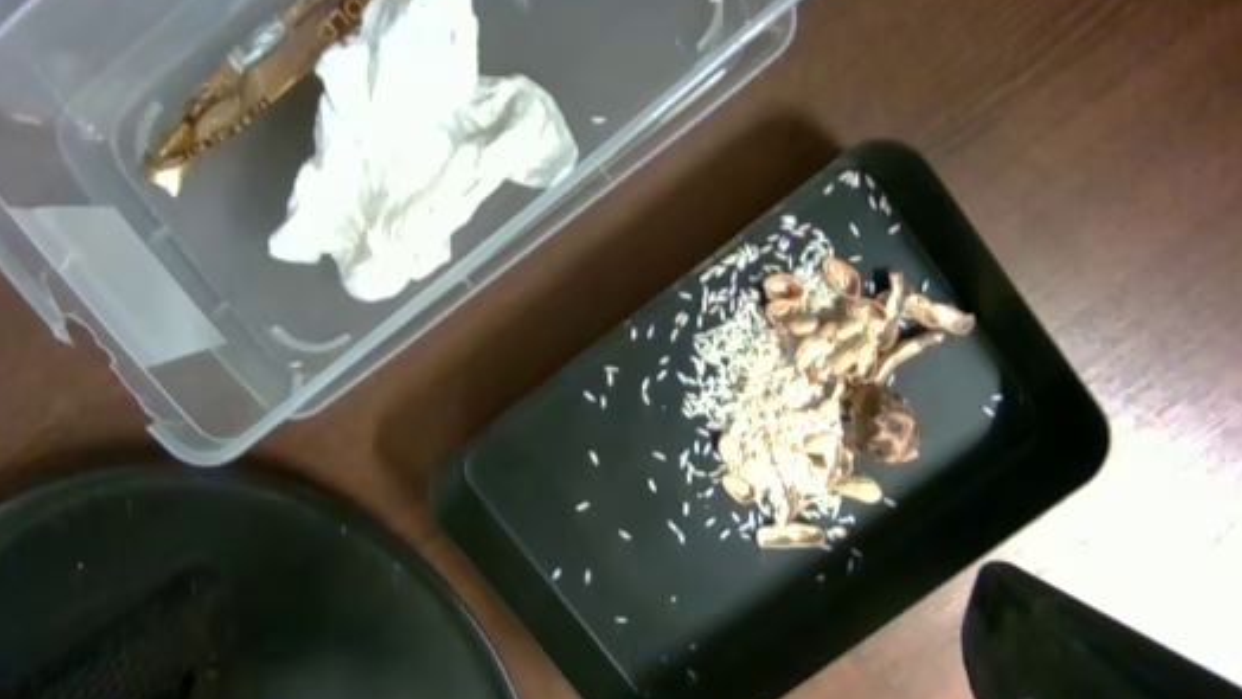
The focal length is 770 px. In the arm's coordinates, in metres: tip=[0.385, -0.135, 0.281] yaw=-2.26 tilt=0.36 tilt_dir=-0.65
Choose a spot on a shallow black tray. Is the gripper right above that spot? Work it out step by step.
Shallow black tray: pixel (745, 614)
Spot straight below the gripper: (605, 348)
Offset right in the picture ≈ 0.072 m
Offset up in the picture ≈ -0.136 m
Picture right, in the arm's axes = (cos(yaw), sin(yaw)) = (cos(-2.26), sin(-2.26)) = (-0.636, -0.772)
Picture up, in the arm's axes = (-sin(yaw), cos(yaw)) = (0.772, -0.636)
Move = offset right × picture right + offset up × picture up = 0.072 × (-0.636, -0.772) + (-0.136) × (0.772, -0.636) = (-0.151, 0.031) m
Target = tip + move = (0.385, -0.135) + (-0.151, 0.031) = (0.234, -0.104) m
Length of the move = √((-0.151)² + 0.031²) = 0.154 m
Lined up (within 0.02 m)? 0.154 ≥ 0.02, so no
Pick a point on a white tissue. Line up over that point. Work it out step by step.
White tissue: pixel (434, 131)
Spot straight below the gripper: (605, 348)
Offset right in the picture ≈ -0.074 m
Offset up in the picture ≈ 0.098 m
Picture right, in the arm's axes = (cos(yaw), sin(yaw)) = (cos(-2.26), sin(-2.26)) = (-0.636, -0.772)
Picture up, in the arm's axes = (-sin(yaw), cos(yaw)) = (0.772, -0.636)
Move = offset right × picture right + offset up × picture up = -0.074 × (-0.636, -0.772) + 0.098 × (0.772, -0.636) = (0.123, -0.005) m
Target = tip + move = (0.385, -0.135) + (0.123, -0.005) = (0.508, -0.140) m
Length of the move = √(0.123² + (-0.005)²) = 0.123 m
Lined up before the move (within 0.02 m)? 0.123 ≥ 0.02, so no
